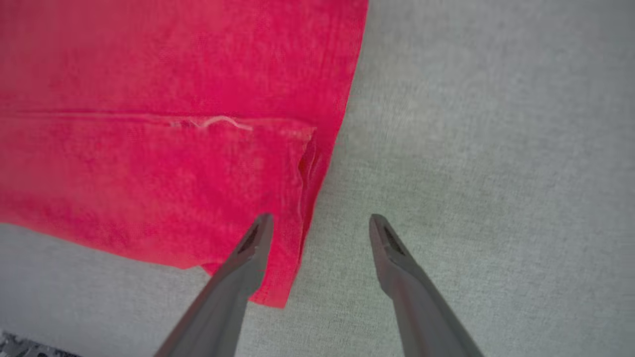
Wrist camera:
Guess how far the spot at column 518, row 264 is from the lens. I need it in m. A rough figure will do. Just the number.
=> 0.14
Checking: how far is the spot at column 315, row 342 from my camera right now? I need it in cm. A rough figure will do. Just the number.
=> 15
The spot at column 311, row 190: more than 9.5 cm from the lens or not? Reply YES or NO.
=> YES
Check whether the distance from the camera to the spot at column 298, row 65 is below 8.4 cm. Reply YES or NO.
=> NO
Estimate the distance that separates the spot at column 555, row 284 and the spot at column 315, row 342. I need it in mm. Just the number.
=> 150
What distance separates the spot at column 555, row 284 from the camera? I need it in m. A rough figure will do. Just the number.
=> 0.14
